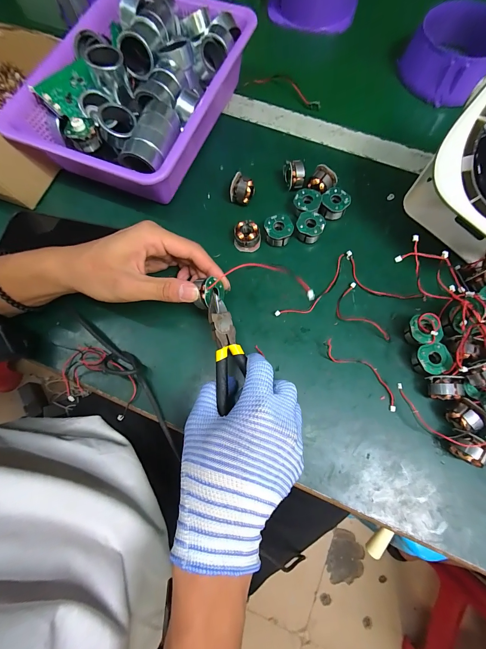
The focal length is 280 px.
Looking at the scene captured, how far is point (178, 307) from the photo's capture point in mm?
312

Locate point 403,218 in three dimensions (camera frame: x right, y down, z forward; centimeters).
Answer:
(20.0, -12.9, 33.6)

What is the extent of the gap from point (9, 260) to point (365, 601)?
4.041 ft

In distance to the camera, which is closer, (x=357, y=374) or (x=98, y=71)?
(x=357, y=374)

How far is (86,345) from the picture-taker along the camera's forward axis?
30.5 cm

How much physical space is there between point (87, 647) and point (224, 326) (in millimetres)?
321

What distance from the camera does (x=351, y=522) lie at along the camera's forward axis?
2.878 ft

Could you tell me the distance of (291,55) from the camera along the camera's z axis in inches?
18.46

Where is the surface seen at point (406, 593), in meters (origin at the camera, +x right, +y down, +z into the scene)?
(0.505, 0.828, 0.782)

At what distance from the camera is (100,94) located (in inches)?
12.75

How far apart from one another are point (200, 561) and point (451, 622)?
96.0 centimetres

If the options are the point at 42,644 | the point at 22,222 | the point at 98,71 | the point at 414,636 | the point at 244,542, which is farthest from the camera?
the point at 414,636

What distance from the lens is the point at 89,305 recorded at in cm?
31.6

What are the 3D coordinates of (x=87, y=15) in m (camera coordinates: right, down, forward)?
(-0.186, -0.372, 0.364)

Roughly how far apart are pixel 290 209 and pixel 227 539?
342mm

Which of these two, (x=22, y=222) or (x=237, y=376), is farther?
(x=22, y=222)

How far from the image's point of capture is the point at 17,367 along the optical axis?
1029 mm

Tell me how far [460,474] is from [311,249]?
27.6 centimetres

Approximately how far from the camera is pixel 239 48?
1.135 ft

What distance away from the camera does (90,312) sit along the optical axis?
314 millimetres

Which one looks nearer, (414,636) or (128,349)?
(128,349)

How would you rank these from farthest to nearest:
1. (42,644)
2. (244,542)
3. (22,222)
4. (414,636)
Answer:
1. (414,636)
2. (22,222)
3. (42,644)
4. (244,542)

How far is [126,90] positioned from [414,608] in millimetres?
1387
